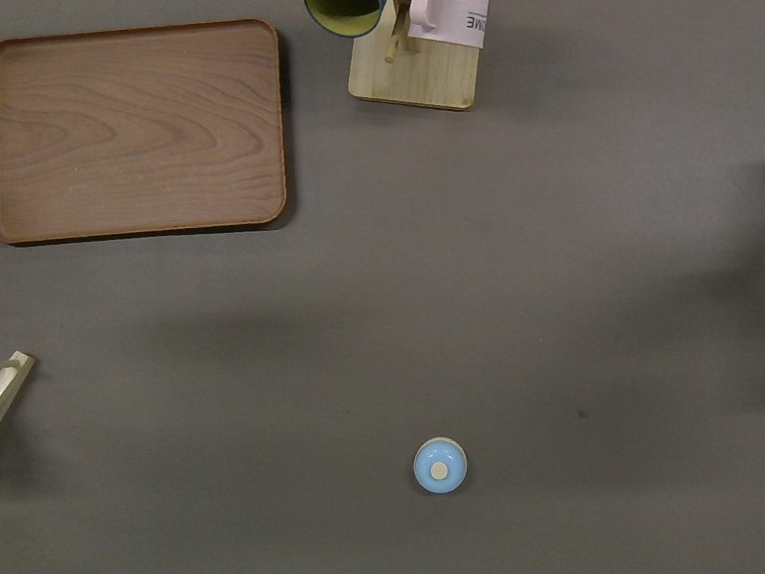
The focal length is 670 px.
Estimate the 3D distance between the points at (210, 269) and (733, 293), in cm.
65.9
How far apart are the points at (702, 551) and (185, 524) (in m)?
0.627
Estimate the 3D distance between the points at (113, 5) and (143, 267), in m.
0.347
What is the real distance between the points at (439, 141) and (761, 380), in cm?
50.5
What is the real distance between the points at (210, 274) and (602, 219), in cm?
49.9
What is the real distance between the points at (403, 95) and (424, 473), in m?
0.469
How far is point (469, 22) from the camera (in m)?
0.692
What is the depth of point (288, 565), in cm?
81.6
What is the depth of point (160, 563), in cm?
81.1
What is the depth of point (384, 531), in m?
0.818
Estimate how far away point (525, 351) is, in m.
0.843
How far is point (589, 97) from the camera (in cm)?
87.5
